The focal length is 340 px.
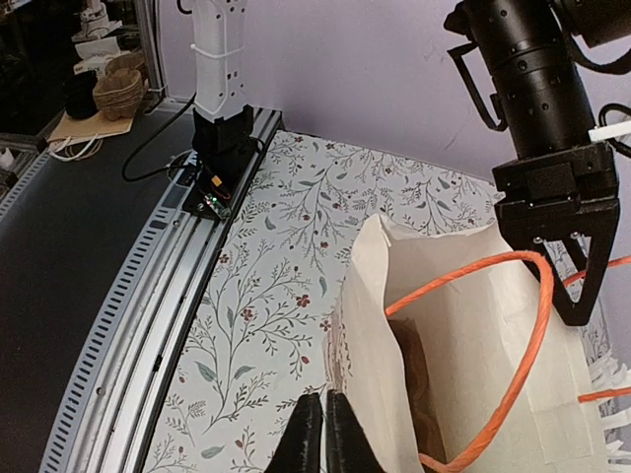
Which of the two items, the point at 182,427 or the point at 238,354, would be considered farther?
the point at 238,354

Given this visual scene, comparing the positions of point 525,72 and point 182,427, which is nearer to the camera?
point 525,72

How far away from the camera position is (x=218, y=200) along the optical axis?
510mm

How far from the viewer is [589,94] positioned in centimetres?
48.3

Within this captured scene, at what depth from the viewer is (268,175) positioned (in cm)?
57.6

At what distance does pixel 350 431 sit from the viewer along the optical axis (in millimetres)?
70

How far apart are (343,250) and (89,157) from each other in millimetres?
539

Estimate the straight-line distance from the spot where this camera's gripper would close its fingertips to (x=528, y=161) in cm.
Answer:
14.5

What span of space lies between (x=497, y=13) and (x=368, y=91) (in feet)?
1.65

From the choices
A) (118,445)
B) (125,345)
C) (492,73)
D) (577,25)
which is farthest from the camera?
(125,345)

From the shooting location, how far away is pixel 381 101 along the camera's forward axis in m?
0.63

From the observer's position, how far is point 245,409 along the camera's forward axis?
1.156ft

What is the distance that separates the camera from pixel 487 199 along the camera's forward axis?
0.61 meters

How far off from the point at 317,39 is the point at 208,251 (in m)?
0.42

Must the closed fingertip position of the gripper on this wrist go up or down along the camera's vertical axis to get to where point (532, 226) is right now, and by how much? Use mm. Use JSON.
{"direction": "up", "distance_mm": 56}

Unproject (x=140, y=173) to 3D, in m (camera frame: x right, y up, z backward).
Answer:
(-0.323, 0.110, -0.551)

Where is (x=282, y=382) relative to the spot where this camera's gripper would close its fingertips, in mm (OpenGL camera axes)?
(-43, -127, -285)

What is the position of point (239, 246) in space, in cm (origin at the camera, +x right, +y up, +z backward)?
(-11.5, -1.9, -48.6)

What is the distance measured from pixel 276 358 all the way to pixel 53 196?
1.675 feet

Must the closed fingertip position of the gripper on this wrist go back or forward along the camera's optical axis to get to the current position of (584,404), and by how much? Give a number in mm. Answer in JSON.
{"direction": "forward", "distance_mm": 44}

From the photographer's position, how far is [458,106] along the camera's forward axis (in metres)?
0.60

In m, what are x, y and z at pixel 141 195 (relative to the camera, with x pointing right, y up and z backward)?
(-0.301, 0.066, -0.521)

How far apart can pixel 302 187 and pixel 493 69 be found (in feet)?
1.40

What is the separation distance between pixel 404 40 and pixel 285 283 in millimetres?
464

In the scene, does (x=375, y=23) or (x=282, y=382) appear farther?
(x=375, y=23)

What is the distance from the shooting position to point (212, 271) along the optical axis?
18.14 inches

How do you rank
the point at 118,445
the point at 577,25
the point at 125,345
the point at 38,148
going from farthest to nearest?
the point at 38,148
the point at 125,345
the point at 118,445
the point at 577,25
